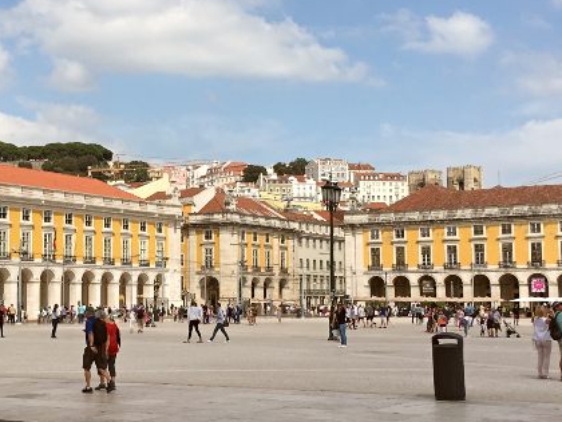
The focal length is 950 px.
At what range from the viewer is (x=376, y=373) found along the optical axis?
22814 millimetres

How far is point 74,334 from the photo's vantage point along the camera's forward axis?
5011 centimetres

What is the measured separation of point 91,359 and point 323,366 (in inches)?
354

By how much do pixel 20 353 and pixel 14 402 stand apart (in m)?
16.0

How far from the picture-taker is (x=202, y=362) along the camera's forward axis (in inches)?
1033

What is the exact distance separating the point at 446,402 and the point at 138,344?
2259cm

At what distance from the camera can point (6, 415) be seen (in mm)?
13824

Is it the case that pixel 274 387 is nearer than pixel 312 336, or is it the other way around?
pixel 274 387

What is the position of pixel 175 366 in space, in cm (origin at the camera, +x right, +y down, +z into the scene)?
(-275, 408, 2482)

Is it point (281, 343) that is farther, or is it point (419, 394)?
point (281, 343)

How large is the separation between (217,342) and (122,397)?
74.6 ft

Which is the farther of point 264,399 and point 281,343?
point 281,343

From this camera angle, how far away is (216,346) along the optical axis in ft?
117

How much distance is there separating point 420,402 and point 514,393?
257 centimetres

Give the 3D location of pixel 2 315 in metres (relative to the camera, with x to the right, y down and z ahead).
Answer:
(-13.68, 5.13, 45.51)

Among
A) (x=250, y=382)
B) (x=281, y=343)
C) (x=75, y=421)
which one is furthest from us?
(x=281, y=343)

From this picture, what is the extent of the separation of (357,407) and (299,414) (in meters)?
1.36

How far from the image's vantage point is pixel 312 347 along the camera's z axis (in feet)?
114

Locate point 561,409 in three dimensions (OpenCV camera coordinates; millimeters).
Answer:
(4302, 3084, 15424)

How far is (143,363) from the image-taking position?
25.8m

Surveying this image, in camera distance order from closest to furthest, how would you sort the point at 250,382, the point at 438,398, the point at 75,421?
the point at 75,421
the point at 438,398
the point at 250,382

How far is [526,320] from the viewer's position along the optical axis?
80.8m

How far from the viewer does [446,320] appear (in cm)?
4658
